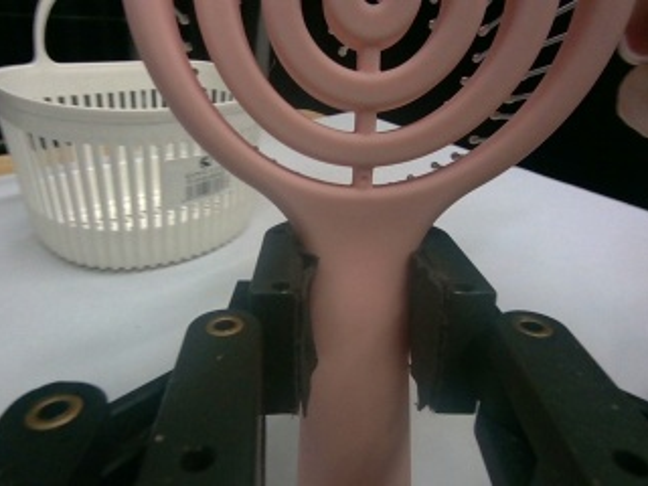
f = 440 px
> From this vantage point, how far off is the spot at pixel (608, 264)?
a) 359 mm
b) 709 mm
a)
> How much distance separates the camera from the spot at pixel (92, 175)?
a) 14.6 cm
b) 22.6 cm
b)
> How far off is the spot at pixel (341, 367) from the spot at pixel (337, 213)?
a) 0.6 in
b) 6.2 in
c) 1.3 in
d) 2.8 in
c)
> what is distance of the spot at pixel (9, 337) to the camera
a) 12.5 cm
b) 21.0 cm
b)
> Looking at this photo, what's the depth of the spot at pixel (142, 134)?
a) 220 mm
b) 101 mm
a)
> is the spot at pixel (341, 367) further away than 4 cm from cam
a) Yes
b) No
a)
